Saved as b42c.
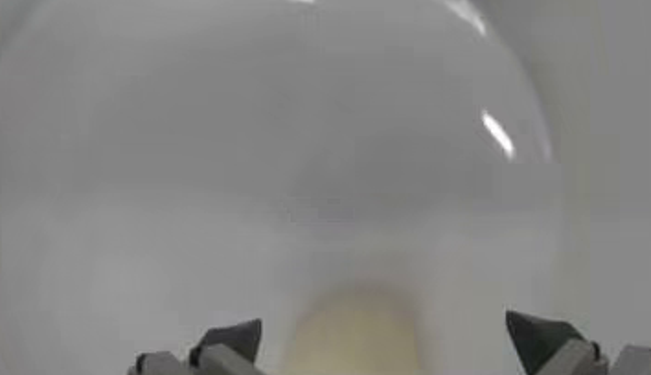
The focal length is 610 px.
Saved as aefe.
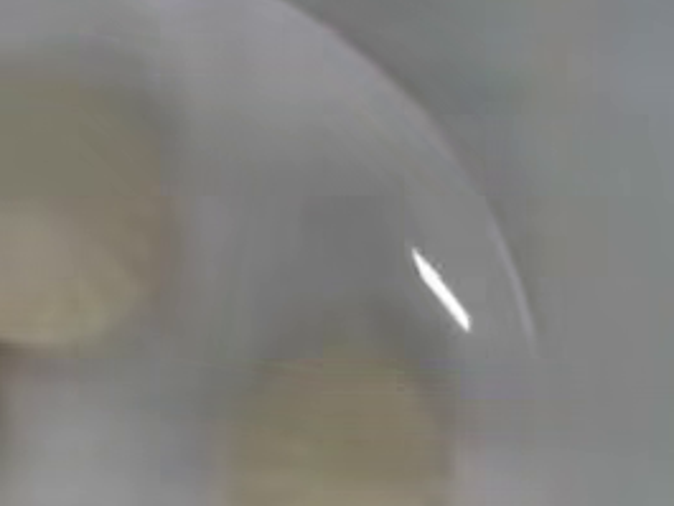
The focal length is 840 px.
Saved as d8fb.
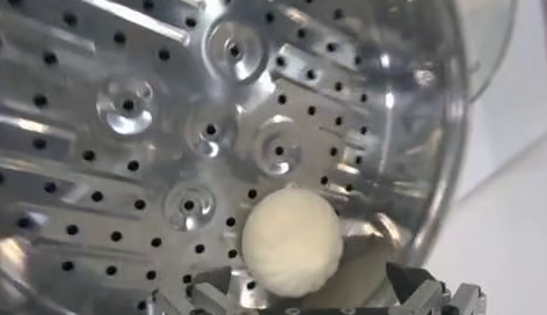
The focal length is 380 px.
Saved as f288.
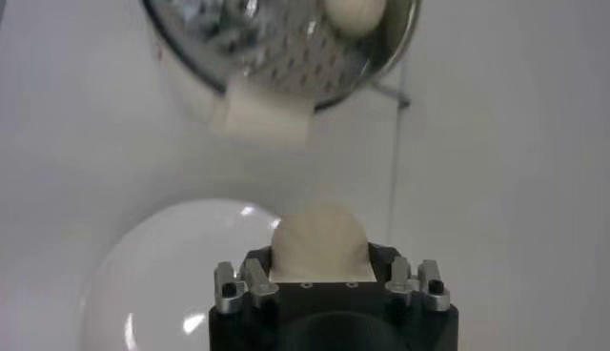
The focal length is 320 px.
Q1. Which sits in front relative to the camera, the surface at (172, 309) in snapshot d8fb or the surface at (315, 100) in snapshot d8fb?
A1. The surface at (172, 309) in snapshot d8fb.

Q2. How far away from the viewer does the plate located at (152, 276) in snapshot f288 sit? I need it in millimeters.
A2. ~415 mm.

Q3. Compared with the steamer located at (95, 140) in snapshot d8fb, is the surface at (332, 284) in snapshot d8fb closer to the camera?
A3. No.

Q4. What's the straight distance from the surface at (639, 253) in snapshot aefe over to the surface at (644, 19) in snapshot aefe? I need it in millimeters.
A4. ~99 mm.

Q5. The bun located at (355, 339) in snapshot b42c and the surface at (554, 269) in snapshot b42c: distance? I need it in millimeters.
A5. ~132 mm.

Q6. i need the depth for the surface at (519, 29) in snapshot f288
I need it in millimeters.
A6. ~751 mm.

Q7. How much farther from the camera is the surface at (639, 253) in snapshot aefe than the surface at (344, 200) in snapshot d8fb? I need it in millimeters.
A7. 56 mm.

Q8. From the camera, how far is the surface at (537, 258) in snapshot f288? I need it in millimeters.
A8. ~743 mm.

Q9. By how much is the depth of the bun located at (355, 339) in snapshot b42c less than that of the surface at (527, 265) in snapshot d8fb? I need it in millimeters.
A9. 83 mm.

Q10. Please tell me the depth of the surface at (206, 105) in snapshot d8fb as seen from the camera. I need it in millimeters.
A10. ~248 mm.

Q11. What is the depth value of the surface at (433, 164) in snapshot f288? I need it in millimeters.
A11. ~625 mm.

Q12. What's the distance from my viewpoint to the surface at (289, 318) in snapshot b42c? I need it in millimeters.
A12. ~331 mm.

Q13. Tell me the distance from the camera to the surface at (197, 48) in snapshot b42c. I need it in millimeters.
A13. ~310 mm.

